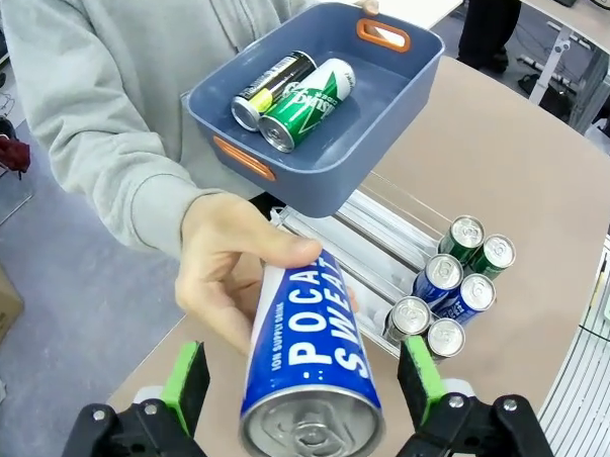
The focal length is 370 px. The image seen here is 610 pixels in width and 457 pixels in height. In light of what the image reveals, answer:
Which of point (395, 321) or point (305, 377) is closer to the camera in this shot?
point (305, 377)

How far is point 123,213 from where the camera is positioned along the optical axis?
302 millimetres

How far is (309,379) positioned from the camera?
0.111 metres

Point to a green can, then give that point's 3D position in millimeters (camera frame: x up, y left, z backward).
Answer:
(308,102), at (141, -3, -391)

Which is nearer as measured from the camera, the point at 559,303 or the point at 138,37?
the point at 138,37

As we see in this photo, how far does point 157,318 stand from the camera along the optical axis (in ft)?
4.916

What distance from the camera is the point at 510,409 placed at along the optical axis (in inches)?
3.43

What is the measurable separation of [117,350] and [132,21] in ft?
4.866

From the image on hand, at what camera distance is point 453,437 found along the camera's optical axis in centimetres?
8.4

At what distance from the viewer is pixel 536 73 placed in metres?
2.188

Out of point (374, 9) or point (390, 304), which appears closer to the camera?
point (374, 9)

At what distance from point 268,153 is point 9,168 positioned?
2187mm

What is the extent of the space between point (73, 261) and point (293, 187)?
1788mm

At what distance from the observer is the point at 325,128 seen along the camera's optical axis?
1.419 ft

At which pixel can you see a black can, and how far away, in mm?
(273,88), 408 mm

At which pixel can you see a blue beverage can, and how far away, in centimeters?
(313, 362), 11.9 centimeters

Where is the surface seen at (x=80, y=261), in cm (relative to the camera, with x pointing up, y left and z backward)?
(-16.9, 116.7, -164.2)

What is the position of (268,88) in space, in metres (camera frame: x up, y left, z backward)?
(0.165, 0.043, -0.406)

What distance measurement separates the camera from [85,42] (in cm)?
31.8

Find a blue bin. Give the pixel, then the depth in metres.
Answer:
(313,180), 0.313 metres

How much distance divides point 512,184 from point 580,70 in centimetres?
277.2
